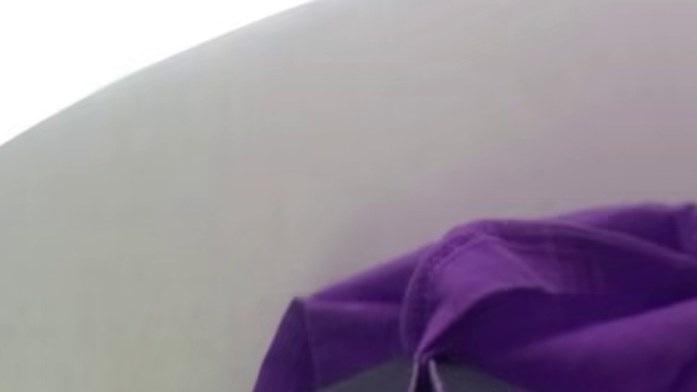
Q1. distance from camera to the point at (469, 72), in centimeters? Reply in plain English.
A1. In this image, the depth of the point at (469, 72) is roughly 35.3 cm.

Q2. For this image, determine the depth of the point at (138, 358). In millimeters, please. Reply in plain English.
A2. The distance from the camera to the point at (138, 358) is 301 mm.

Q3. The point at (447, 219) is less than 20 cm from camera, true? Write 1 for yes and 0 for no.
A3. 0

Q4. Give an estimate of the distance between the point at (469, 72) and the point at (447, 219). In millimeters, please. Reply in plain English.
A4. The distance separating the point at (469, 72) and the point at (447, 219) is roughly 112 mm.

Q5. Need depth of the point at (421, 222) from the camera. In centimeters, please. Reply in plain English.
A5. From the viewpoint of this photo, the point at (421, 222) is 30.6 cm away.

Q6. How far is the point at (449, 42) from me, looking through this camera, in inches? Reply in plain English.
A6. From the viewpoint of this photo, the point at (449, 42) is 14.5 in away.

